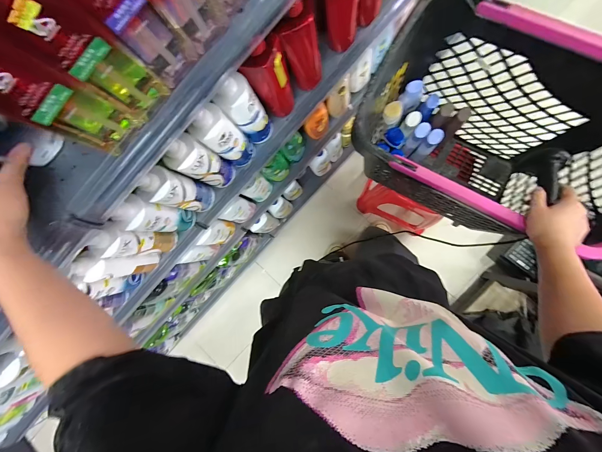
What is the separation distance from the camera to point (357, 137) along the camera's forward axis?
54.7cm

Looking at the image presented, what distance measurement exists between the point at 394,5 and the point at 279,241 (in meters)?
1.048

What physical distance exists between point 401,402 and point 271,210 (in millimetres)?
951

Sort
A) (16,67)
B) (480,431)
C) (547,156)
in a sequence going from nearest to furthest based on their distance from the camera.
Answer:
1. (480,431)
2. (16,67)
3. (547,156)

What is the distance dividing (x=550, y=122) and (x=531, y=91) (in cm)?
12.6

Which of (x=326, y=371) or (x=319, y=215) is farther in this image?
(x=319, y=215)

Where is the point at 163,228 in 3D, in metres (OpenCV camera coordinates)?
(-0.320, 0.007, 0.600)

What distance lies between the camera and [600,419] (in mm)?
185

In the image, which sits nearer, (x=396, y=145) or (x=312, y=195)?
(x=396, y=145)

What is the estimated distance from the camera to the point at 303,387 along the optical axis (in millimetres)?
233

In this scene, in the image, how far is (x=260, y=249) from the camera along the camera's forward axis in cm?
137.4

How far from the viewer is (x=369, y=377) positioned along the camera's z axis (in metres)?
0.239

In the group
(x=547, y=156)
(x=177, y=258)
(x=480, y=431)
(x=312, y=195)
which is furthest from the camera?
(x=312, y=195)

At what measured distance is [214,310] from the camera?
1.422m

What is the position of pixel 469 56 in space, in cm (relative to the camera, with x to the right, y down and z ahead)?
(40.5, -40.8, 61.8)

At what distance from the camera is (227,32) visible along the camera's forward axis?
1.158ft

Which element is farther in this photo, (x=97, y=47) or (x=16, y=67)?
(x=97, y=47)

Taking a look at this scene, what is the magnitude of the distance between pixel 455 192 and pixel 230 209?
2.083ft

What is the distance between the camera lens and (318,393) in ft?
0.754

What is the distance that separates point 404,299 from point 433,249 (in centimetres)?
106.2

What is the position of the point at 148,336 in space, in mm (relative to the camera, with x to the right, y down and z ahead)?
(-639, 460, 1073)

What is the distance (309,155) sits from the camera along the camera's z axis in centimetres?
105.9

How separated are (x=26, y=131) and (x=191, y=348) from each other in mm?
1339
